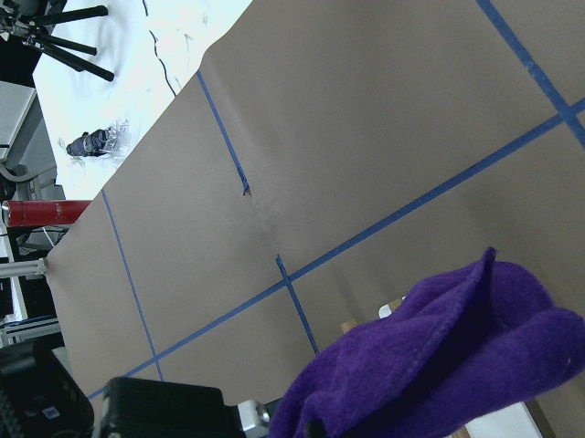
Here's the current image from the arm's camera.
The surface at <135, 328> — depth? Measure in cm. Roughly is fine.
Approximately 91 centimeters.
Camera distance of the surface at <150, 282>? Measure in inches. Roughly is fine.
34 inches or so.
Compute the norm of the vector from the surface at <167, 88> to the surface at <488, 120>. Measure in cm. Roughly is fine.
Around 72 centimeters.
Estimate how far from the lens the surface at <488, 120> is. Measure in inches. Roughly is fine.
The depth is 18 inches.
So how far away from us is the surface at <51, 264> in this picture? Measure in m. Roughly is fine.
Its depth is about 1.16 meters.
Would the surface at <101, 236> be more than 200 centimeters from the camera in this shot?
No
